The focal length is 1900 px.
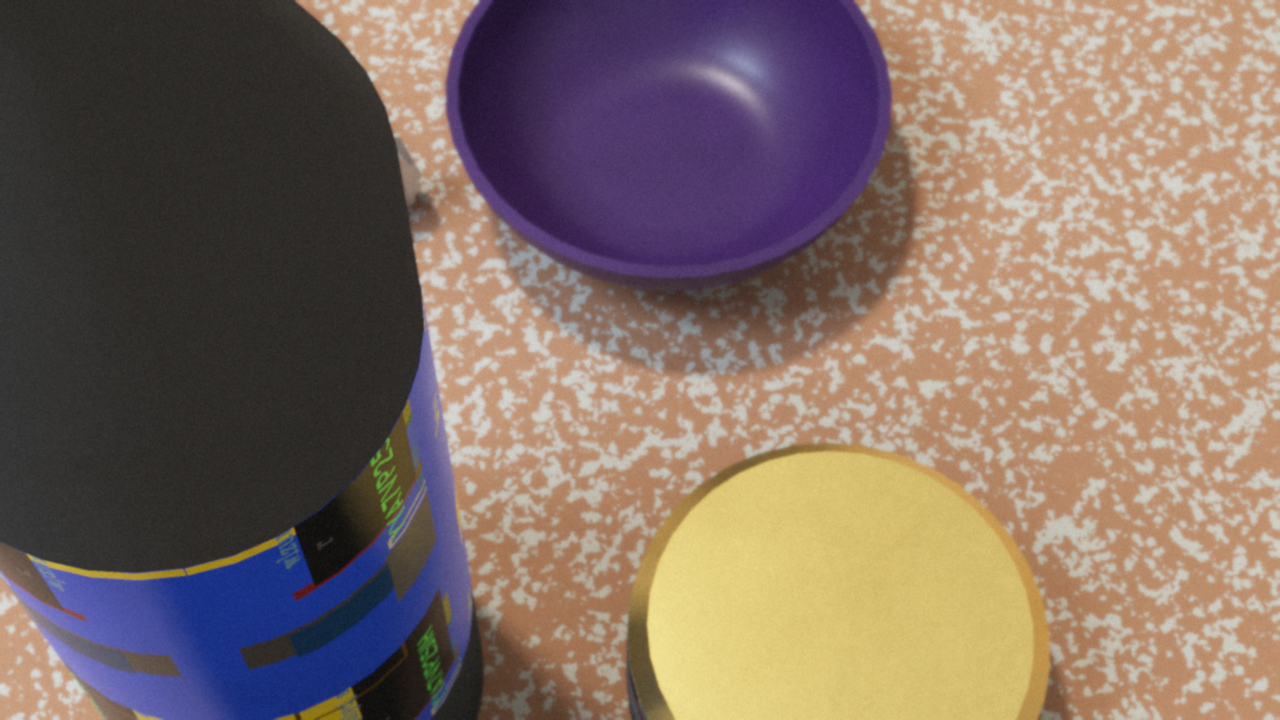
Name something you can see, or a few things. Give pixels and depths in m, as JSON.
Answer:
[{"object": "bowl", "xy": [668, 129], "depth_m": 0.475}]

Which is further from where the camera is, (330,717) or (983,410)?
(983,410)

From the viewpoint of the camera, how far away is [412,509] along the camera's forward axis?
0.29m

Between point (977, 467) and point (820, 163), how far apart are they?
84 mm

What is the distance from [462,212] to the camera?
0.47 meters

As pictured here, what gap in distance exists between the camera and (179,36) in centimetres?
20.6

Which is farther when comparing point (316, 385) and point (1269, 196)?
point (1269, 196)

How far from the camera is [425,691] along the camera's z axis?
1.148 ft

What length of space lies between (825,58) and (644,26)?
48 millimetres

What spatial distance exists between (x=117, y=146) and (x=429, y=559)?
4.95 inches

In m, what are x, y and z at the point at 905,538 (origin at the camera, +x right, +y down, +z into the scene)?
(0.054, 0.036, 0.387)

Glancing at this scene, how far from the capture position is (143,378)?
0.22 m

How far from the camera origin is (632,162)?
0.47 meters

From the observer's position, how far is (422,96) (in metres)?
0.48

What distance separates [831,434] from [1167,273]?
9.5cm

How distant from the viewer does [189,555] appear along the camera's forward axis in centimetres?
25.6

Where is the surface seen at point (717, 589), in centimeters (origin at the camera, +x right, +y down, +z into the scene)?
(1.6, 4.6, 38.2)

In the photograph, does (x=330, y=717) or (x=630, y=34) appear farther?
(x=630, y=34)
